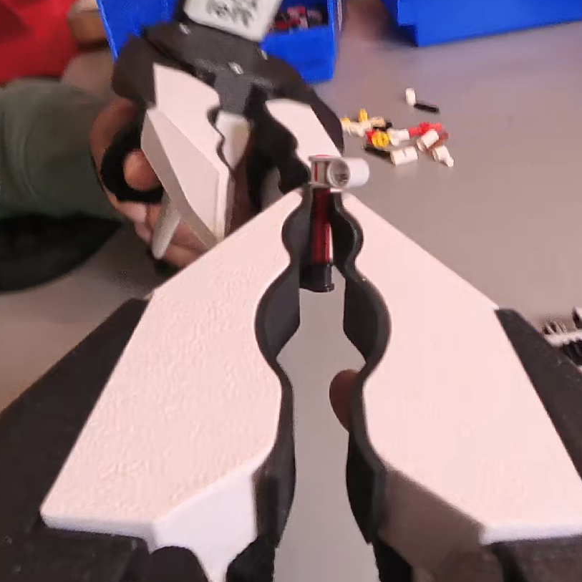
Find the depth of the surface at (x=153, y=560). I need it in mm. 63 mm
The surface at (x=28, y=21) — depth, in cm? 87.4 cm
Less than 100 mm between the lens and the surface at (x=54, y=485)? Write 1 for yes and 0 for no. 1
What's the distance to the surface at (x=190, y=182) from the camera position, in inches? 7.1 in
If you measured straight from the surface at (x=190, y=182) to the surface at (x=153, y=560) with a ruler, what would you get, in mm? 134 mm
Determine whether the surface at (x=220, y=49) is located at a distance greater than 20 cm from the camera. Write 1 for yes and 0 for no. 1
